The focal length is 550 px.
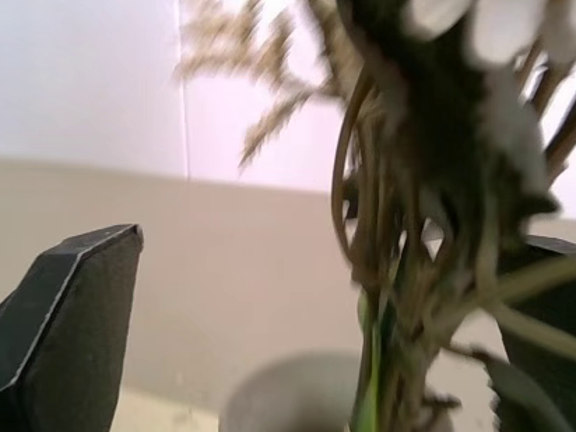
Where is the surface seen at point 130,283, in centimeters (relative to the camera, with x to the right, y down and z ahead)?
(-2.8, 1.2, 10.0)

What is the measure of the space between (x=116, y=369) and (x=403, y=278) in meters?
0.056

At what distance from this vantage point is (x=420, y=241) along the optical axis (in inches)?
3.88

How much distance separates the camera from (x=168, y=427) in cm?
30.2

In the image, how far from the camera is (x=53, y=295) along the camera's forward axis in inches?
2.72

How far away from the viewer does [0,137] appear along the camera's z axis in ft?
2.751

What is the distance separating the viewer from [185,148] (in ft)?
2.369

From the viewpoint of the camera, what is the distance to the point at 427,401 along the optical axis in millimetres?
130

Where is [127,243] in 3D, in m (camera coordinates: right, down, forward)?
(-0.028, 0.005, 0.097)

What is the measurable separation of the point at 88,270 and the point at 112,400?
2.4 cm

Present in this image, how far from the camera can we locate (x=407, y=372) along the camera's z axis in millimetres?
124

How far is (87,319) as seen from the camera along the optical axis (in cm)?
7.5

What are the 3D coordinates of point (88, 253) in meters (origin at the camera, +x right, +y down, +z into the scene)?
(-0.029, 0.005, 0.079)

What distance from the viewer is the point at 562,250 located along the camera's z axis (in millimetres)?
83
